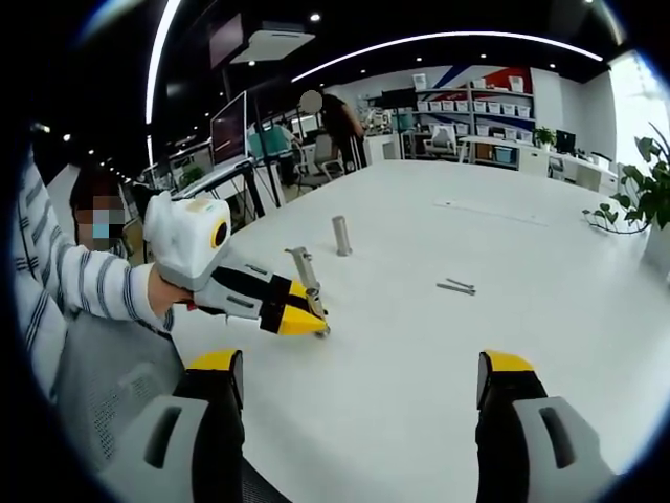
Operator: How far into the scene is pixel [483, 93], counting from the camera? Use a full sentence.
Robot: Looking through the camera, pixel [483, 93] is about 3.27 m away.
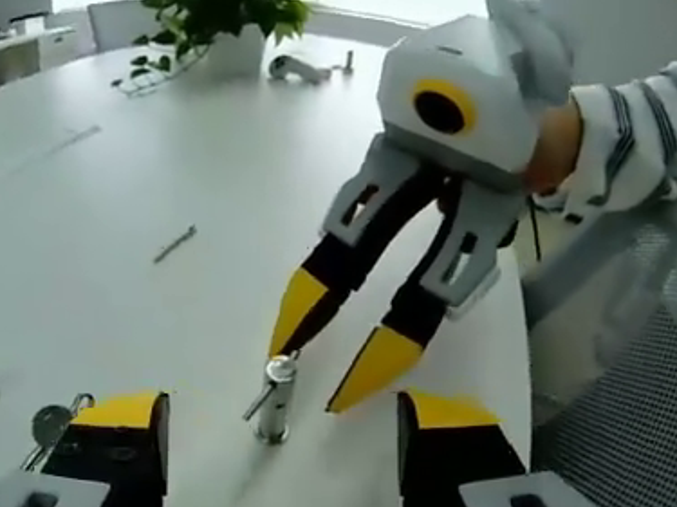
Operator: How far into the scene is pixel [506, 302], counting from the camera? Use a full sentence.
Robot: Looking through the camera, pixel [506, 302] is about 0.31 m away.
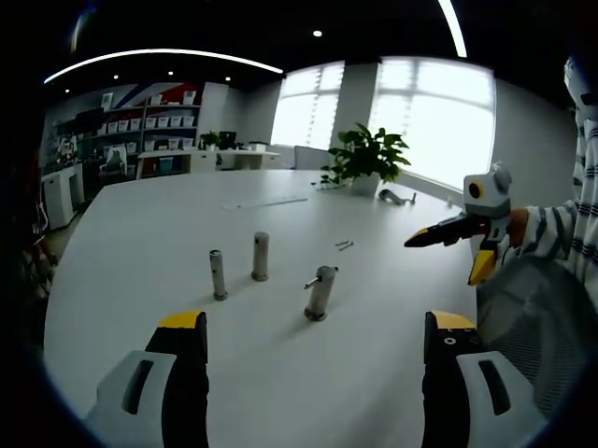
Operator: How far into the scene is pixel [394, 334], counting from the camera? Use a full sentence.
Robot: Looking through the camera, pixel [394, 334] is about 0.20 m away.
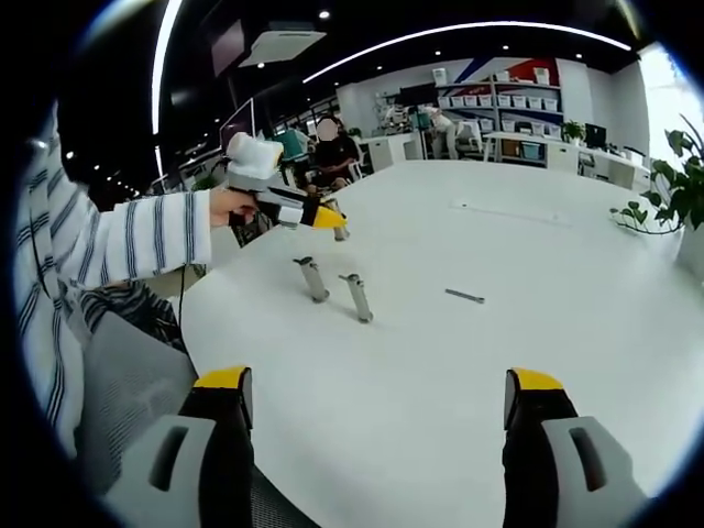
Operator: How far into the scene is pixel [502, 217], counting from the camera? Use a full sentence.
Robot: Looking through the camera, pixel [502, 217] is about 0.42 m away.
